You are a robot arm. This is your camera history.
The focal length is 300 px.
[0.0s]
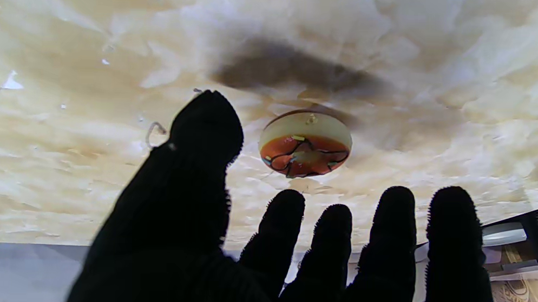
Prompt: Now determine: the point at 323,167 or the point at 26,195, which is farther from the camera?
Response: the point at 26,195

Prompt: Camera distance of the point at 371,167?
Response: about 210 mm

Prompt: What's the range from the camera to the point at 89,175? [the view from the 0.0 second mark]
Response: about 208 mm

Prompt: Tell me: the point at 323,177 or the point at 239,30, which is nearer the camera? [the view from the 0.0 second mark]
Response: the point at 239,30

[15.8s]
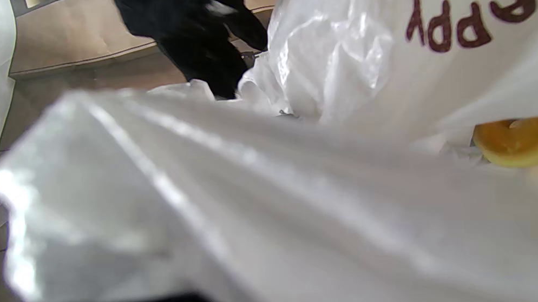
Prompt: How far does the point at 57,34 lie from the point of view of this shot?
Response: about 890 mm

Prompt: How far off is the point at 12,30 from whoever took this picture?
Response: about 910 mm

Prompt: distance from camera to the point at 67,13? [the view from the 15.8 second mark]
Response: about 894 mm

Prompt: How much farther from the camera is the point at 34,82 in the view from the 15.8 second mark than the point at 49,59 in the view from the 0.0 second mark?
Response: 690 mm

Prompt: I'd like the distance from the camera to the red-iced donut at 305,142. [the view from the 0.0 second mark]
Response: about 144 mm

